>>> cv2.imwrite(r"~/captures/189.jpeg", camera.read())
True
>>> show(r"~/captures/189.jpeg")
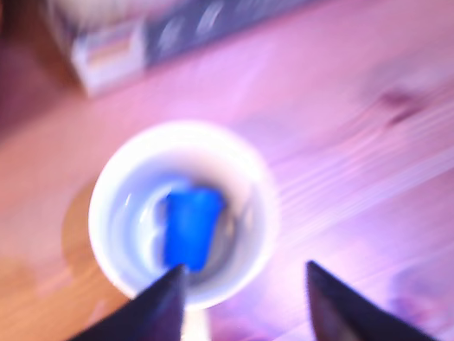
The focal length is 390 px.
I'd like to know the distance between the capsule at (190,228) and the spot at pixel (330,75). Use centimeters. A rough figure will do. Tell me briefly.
That's roughly 16 cm.
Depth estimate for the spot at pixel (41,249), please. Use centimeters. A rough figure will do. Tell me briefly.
Approximately 24 cm.
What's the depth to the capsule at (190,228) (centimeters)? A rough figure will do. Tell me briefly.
Its depth is about 21 cm.
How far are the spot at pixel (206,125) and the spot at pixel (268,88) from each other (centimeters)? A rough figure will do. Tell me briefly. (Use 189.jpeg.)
Estimated: 5 cm.
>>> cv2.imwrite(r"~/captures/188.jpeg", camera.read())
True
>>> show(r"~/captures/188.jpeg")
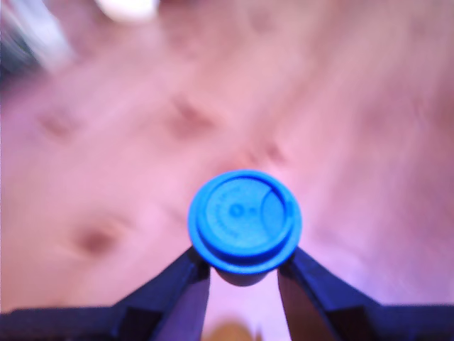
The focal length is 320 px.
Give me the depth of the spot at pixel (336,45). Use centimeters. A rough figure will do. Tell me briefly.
Roughly 34 cm from the viewpoint.
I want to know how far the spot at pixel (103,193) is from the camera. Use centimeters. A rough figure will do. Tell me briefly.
24 cm.
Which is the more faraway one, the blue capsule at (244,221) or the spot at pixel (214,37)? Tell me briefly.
The farther one is the spot at pixel (214,37).
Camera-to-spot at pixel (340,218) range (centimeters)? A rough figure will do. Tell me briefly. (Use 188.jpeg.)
About 21 cm from the camera.
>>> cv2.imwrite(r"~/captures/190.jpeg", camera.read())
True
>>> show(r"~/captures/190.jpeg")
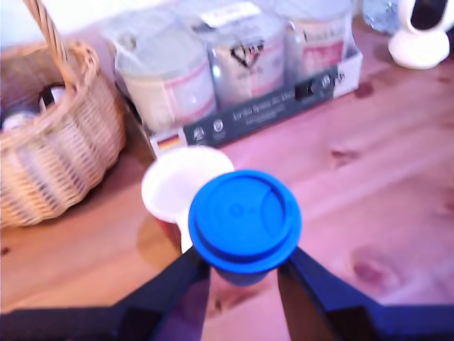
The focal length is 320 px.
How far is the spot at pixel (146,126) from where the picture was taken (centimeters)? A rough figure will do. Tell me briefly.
About 39 cm from the camera.
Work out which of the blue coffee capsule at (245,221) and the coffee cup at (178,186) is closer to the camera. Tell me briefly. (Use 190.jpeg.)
I'd say the blue coffee capsule.
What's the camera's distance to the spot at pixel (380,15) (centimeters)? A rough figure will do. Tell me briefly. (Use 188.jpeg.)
Its depth is about 37 cm.
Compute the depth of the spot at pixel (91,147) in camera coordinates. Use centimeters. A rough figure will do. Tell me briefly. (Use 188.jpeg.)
Estimated at 28 cm.
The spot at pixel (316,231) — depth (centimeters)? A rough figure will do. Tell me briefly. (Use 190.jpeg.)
32 cm or so.
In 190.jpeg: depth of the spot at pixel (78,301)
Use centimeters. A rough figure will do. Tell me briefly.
I'd estimate 30 cm.
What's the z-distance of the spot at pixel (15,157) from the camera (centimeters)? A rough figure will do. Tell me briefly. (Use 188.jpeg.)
Close to 28 cm.
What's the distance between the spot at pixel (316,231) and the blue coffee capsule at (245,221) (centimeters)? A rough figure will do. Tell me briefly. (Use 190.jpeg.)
24 cm
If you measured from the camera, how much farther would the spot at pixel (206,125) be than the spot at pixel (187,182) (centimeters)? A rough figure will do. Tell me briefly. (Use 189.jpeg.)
The spot at pixel (206,125) sits 4 cm further back.
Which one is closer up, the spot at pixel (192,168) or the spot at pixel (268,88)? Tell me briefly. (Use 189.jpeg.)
Pretty sure it's the spot at pixel (192,168).
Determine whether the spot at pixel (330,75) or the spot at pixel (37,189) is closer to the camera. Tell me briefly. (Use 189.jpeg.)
Should be the spot at pixel (37,189).
